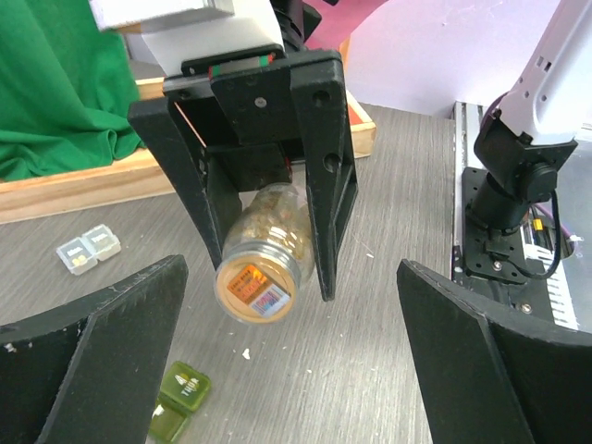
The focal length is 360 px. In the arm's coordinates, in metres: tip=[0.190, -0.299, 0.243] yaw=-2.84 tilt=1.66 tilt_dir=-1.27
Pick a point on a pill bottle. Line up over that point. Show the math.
Pill bottle: pixel (264, 270)
Going straight down, the gripper lands at: (290, 287)
Error right in the image ~ -0.011 m
Error up in the image ~ 0.005 m
Image right, in the arm's axes = (cos(yaw), sin(yaw)) = (cos(-2.84), sin(-2.84)) = (-0.955, -0.297)
Image up, in the arm's axes = (-sin(yaw), cos(yaw)) = (0.297, -0.955)
Move = error right * image right + error up * image up = -0.011 * (-0.955, -0.297) + 0.005 * (0.297, -0.955) = (0.012, -0.002) m
Goal = tip + move = (0.190, -0.299) + (0.012, -0.002) = (0.202, -0.301) m
Distance to move = sqrt(0.012**2 + (-0.002)**2) = 0.012 m
Already lined up (within 0.02 m)? 0.012 < 0.02, so yes
